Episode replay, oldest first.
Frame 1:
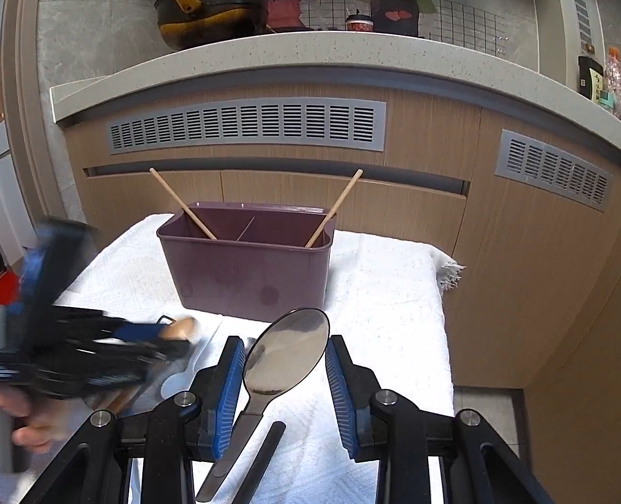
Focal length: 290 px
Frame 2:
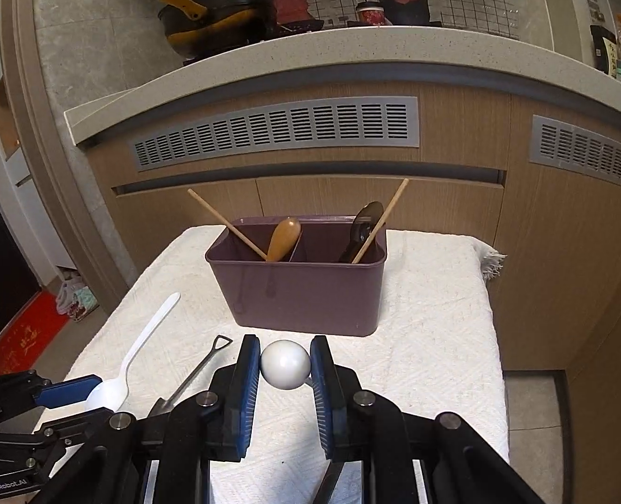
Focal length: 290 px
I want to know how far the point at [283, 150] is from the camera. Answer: The depth of the point at [283, 150] is 46.6 centimetres.
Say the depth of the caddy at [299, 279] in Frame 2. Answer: Seen from the camera, the caddy at [299, 279] in Frame 2 lies at a depth of 27.8 centimetres.
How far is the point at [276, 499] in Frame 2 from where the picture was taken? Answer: The point at [276, 499] in Frame 2 has a depth from the camera of 17.3 centimetres.
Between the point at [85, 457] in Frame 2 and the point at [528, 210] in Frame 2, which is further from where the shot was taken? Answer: Of the point at [528, 210] in Frame 2 and the point at [85, 457] in Frame 2, the one sitting further away is the point at [528, 210] in Frame 2.
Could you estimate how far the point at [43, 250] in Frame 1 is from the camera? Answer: The distance between the lens and the point at [43, 250] in Frame 1 is 10.1 centimetres.
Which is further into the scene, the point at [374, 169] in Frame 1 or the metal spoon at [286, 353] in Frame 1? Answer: Of the pair the point at [374, 169] in Frame 1 and the metal spoon at [286, 353] in Frame 1, the one farther out is the point at [374, 169] in Frame 1.
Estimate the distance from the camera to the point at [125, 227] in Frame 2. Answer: The point at [125, 227] in Frame 2 sits 69.5 centimetres from the camera.
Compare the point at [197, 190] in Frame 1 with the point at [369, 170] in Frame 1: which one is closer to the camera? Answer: Between the point at [197, 190] in Frame 1 and the point at [369, 170] in Frame 1, the one that comes first in depth is the point at [369, 170] in Frame 1.
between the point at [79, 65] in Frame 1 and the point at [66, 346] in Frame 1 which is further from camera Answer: Comparing the point at [66, 346] in Frame 1 and the point at [79, 65] in Frame 1, the more distant object is the point at [79, 65] in Frame 1.
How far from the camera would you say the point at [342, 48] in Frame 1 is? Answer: The z-distance from the camera to the point at [342, 48] in Frame 1 is 33.2 centimetres.
